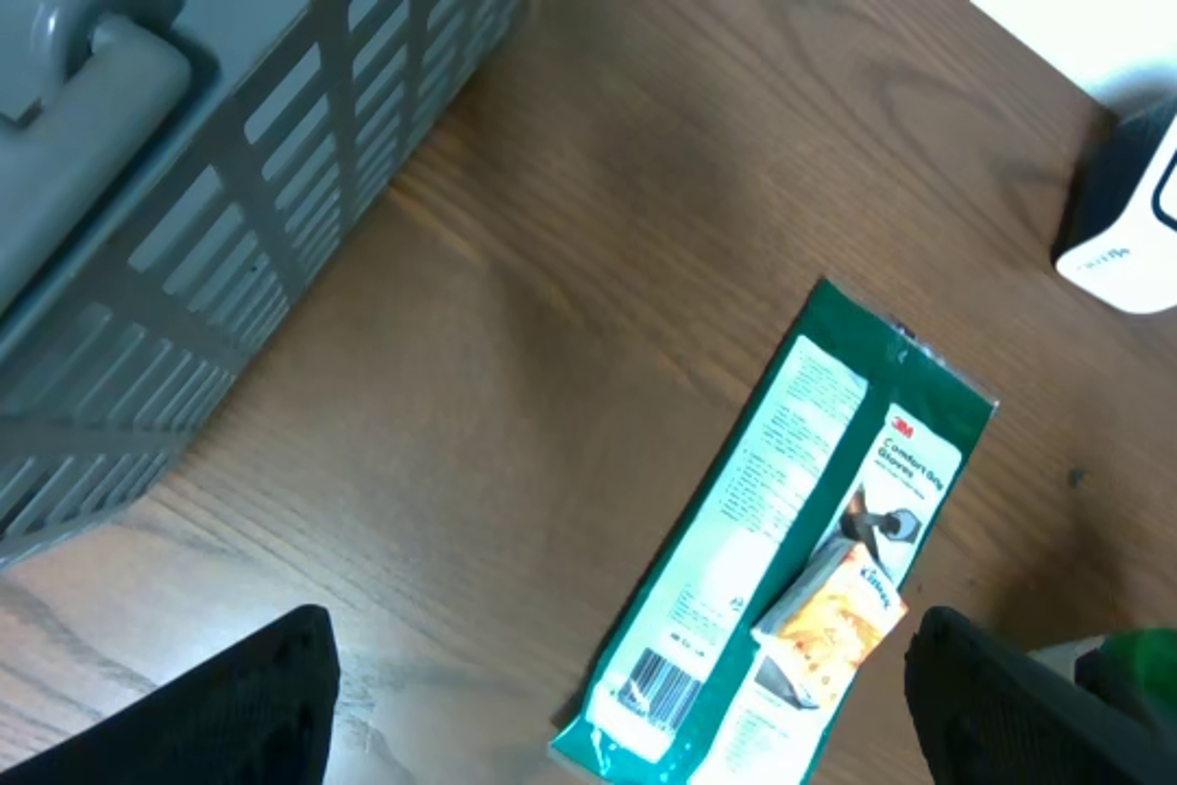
Q1. Using depth, how far is the barcode near (657, 694) from the green packet near (862, 424)? (in centimetres) Round it. Just the number.
A1. 19

Q2. How far should the jaws open to grab the barcode? (in centimetres) Round it. Just the number.
A2. 4

Q3. closest to cam between the barcode and the green packet?
A3. barcode

